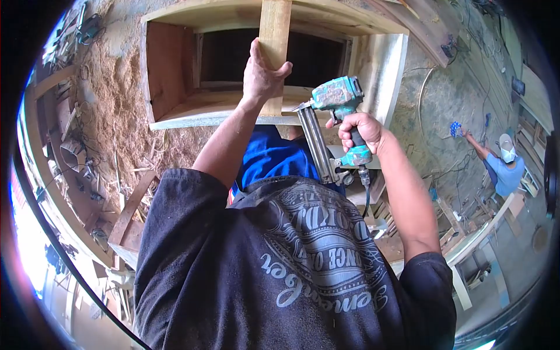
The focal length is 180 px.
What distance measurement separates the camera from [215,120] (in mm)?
415

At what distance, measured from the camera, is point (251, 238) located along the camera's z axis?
0.223 metres

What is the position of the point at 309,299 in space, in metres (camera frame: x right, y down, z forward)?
(0.024, 0.130, 0.155)

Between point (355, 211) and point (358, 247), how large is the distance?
0.097 meters

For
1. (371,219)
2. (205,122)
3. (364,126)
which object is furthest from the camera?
(371,219)

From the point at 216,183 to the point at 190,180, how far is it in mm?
44

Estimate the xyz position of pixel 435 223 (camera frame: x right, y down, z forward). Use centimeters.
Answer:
(28.5, 8.9, 24.4)

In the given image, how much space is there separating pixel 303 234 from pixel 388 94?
1.457 feet

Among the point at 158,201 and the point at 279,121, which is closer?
the point at 158,201

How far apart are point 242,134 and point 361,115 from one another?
23.7cm

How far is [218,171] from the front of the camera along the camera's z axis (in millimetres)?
292

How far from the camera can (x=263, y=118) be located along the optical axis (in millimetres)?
430

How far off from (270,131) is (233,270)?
18.53 inches

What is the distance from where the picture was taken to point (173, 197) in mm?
227

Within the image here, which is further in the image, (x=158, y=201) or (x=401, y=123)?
(x=401, y=123)

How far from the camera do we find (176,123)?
1.323 ft

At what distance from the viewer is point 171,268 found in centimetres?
15.2

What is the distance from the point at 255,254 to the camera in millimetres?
203

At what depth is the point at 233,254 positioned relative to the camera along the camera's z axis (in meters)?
0.198

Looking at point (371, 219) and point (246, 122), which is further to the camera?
point (371, 219)

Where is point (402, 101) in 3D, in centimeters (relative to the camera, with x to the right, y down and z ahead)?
(90.5, -58.8, 109.1)

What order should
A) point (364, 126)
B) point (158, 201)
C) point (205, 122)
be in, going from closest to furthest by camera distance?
point (158, 201), point (364, 126), point (205, 122)

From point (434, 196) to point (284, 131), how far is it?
1960mm
